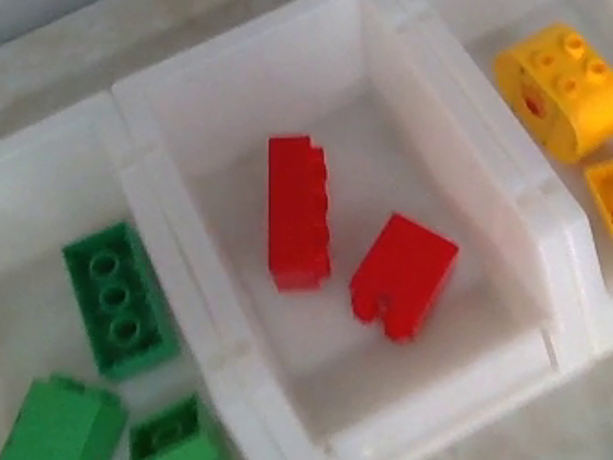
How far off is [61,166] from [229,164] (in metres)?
0.086

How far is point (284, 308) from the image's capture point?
0.332 meters

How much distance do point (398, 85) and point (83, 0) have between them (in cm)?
22.2

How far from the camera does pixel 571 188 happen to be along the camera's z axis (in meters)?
0.334

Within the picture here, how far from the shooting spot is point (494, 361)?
268 millimetres

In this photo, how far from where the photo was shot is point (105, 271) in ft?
1.087

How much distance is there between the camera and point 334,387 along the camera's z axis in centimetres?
31.5

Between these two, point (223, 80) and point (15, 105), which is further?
point (15, 105)

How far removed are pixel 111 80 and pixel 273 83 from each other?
0.117 meters

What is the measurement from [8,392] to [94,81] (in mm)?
168

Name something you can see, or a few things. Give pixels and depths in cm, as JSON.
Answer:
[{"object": "white three-compartment tray", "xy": [573, 262], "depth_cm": 25.4}]

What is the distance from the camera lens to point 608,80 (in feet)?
1.018

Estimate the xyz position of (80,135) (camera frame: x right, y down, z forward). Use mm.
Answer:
(-92, -39, 297)

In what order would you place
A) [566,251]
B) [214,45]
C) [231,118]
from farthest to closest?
[231,118], [214,45], [566,251]

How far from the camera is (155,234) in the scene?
26.9 centimetres

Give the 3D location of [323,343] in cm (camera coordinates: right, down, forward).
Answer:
(0.8, 5.0, 32.3)

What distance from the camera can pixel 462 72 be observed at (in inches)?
10.97

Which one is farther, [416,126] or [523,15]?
[523,15]
